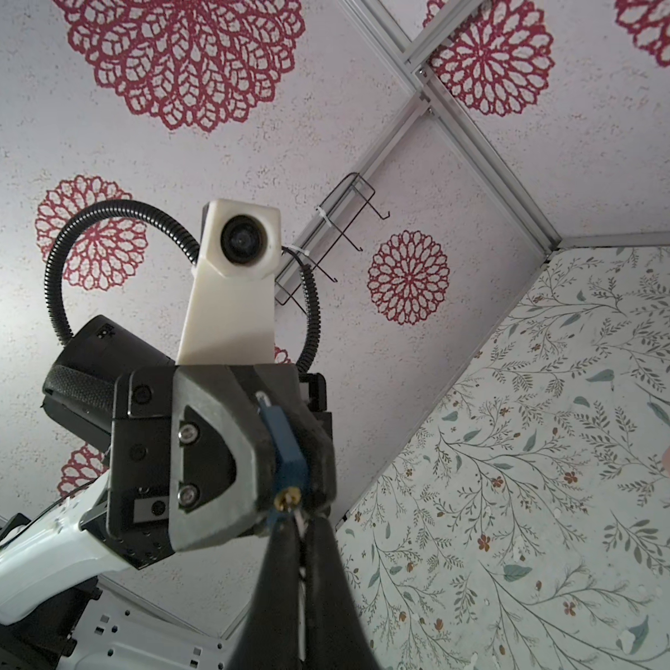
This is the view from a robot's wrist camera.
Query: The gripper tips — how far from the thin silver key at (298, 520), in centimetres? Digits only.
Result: 0.8
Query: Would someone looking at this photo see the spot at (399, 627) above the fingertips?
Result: no
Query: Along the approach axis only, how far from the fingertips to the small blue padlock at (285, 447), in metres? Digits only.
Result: 0.018
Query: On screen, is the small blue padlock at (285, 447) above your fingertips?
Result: yes
